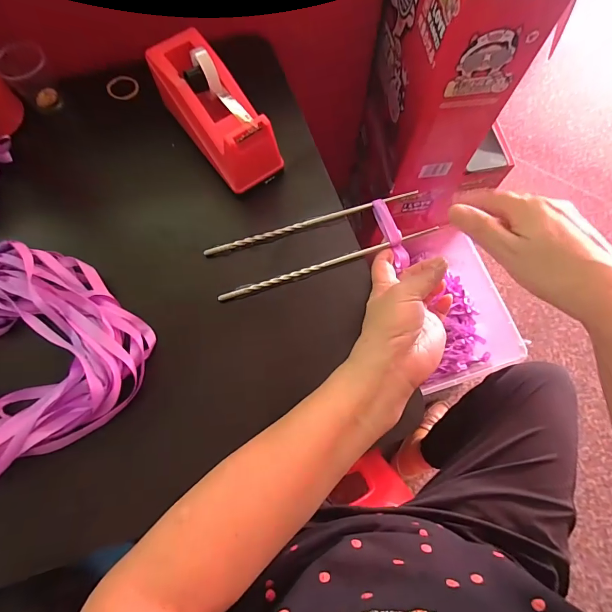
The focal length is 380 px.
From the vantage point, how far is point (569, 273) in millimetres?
246

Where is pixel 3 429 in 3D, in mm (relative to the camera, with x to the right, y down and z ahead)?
(-247, 101, 306)

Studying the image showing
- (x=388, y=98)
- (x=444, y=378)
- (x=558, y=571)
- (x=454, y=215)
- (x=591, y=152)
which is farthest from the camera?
(x=591, y=152)

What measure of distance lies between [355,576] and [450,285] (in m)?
0.635

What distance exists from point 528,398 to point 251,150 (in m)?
0.536

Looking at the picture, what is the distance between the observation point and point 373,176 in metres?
0.681

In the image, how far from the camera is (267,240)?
1.221 ft

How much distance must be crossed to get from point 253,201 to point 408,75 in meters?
0.271

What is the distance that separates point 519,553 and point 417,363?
0.342 m

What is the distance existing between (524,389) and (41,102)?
0.751 m

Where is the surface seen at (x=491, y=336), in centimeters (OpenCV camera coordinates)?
(38.5, 6.3, 78.4)

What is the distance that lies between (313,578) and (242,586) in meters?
0.083

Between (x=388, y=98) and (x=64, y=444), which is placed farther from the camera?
(x=388, y=98)

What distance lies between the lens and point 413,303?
29.4 centimetres

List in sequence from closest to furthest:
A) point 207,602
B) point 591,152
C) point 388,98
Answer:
point 207,602 < point 388,98 < point 591,152

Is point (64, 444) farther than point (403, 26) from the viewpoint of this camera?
No

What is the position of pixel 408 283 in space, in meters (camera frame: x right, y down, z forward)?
(0.084, -0.018, 0.307)

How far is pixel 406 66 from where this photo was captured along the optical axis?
48.1 cm

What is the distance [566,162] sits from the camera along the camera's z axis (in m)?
1.414

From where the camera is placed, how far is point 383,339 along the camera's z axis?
28.4 cm

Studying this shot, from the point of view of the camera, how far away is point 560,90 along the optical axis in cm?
157.3

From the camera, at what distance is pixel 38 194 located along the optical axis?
46.3 centimetres

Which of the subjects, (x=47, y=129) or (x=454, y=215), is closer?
(x=454, y=215)
